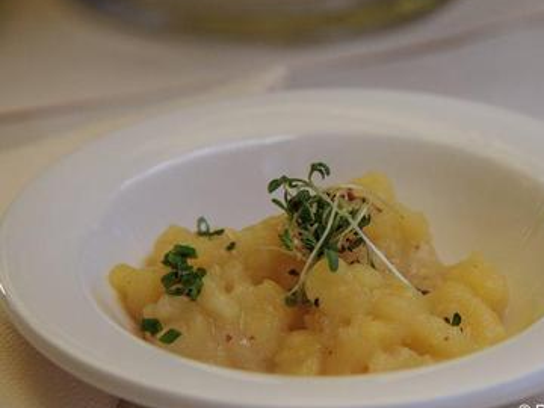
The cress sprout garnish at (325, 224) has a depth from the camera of 0.42m.
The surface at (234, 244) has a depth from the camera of 0.43m.
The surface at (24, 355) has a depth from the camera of 0.41m.
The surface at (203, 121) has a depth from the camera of 0.49m.
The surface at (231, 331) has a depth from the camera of 0.41m.
